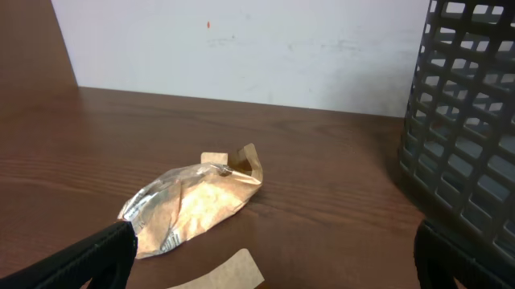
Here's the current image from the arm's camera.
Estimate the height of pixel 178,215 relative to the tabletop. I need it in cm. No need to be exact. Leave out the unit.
2

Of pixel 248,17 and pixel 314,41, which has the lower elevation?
pixel 314,41

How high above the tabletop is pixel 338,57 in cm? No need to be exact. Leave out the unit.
12

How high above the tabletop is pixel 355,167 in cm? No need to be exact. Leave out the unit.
0

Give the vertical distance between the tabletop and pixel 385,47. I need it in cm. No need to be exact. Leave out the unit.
15

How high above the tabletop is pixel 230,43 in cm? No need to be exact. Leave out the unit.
13

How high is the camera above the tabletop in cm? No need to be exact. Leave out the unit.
24

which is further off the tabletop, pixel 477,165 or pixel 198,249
pixel 477,165

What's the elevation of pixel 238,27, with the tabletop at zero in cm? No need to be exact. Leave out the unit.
16

